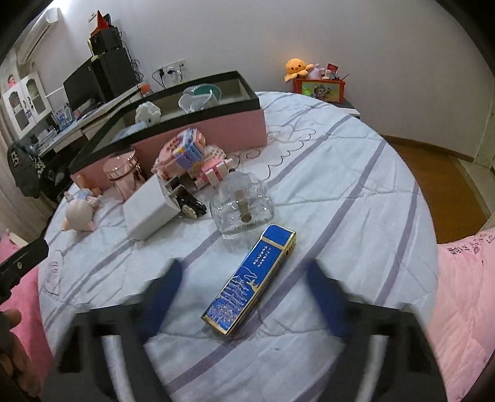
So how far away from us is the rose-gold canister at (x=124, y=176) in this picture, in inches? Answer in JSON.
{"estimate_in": 6.6}

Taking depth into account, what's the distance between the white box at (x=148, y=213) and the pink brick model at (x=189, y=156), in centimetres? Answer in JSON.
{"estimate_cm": 6.1}

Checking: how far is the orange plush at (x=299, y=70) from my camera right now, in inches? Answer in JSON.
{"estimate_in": 35.1}

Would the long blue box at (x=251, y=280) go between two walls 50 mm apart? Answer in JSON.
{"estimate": true}

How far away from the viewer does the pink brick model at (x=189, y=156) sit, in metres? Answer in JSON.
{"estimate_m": 0.161}

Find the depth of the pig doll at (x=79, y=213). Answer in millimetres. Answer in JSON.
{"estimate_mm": 165}

